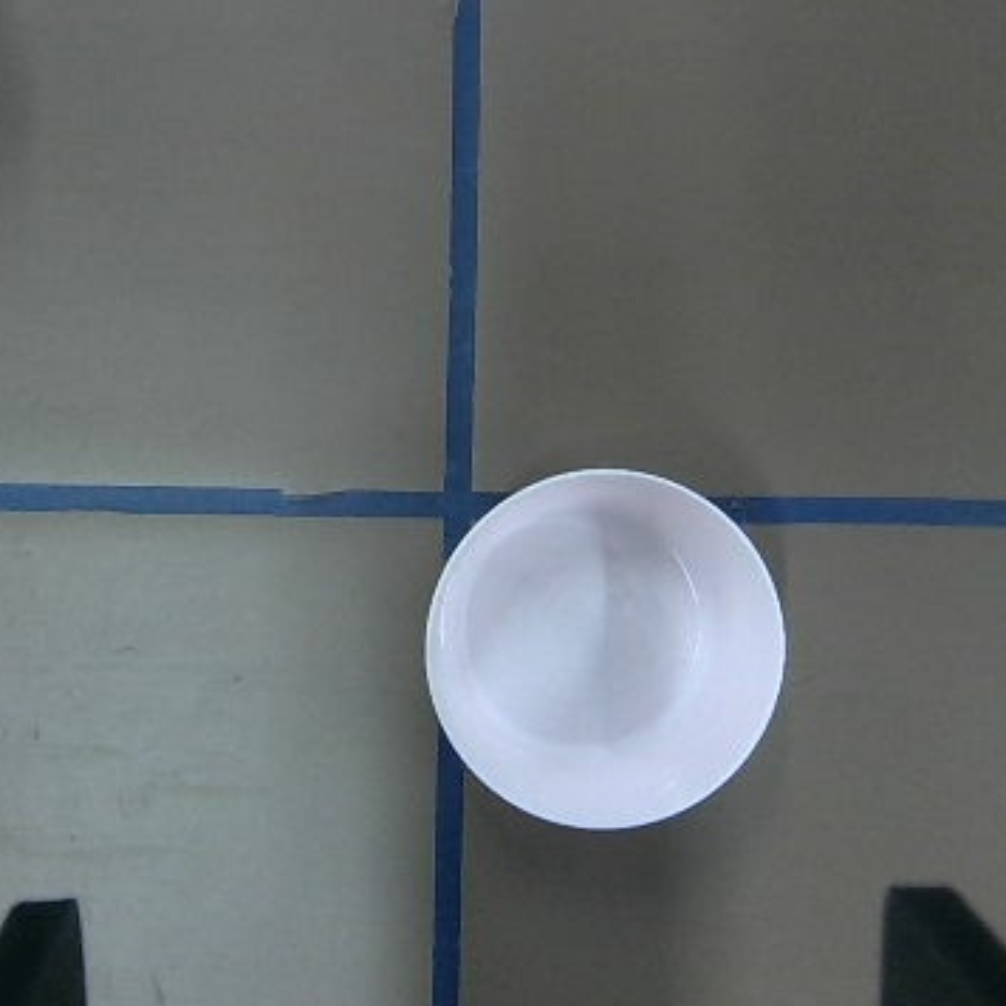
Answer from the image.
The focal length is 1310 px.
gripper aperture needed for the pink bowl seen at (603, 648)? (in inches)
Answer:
4.7 in
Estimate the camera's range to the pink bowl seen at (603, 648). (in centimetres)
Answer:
47.0 cm
